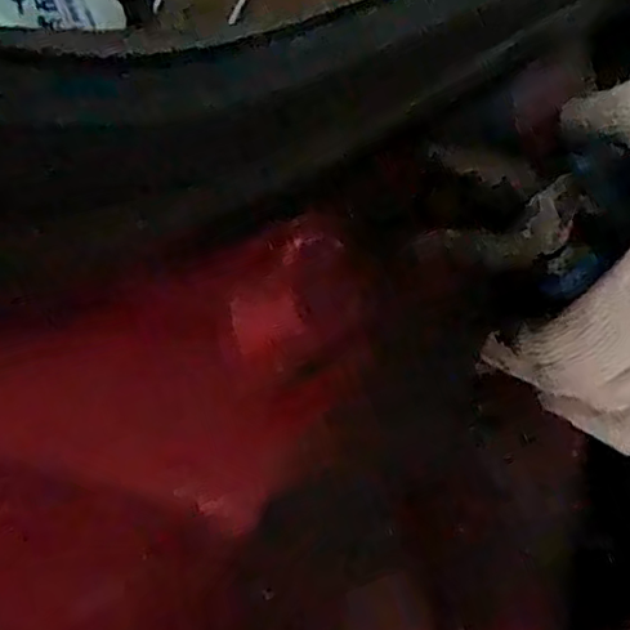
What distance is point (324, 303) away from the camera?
191 millimetres

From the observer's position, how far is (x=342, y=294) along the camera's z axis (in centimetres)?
19.3

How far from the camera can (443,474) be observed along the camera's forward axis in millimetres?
226

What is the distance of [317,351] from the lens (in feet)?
0.626

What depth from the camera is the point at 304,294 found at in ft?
0.618
